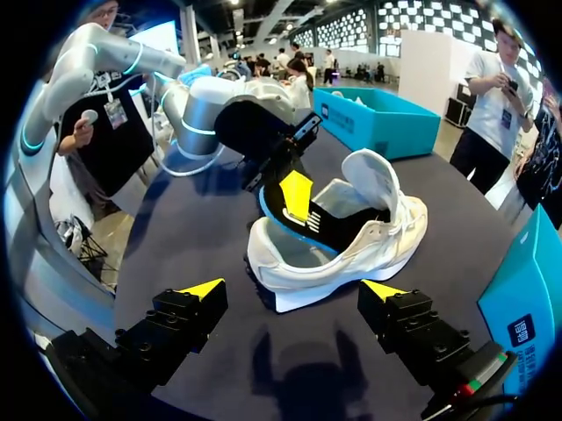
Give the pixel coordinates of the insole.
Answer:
(348, 221)

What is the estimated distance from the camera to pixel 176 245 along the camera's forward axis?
0.305 m

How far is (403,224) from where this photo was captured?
198mm

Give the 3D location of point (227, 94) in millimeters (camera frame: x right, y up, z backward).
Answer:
(-107, 200, -242)

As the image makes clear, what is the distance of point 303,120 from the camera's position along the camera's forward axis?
0.606 ft

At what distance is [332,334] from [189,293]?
188mm

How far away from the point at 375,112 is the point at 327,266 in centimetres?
35.7

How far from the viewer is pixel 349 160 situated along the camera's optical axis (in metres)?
0.177

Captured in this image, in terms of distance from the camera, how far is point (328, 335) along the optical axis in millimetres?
192

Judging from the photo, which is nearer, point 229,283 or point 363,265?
point 363,265

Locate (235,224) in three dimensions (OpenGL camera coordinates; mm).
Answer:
(-106, -16, -330)

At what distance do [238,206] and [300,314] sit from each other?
9.43 inches

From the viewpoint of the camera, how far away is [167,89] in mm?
267

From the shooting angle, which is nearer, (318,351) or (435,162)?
(318,351)

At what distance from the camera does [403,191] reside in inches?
14.12

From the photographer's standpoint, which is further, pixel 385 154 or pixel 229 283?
pixel 385 154

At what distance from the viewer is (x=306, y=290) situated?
0.199 metres

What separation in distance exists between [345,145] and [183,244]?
0.492 meters
